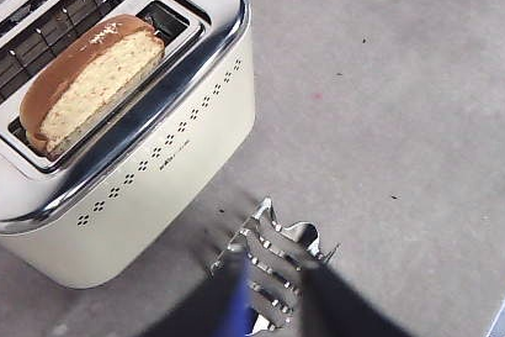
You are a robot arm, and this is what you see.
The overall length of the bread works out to 10.0 centimetres.
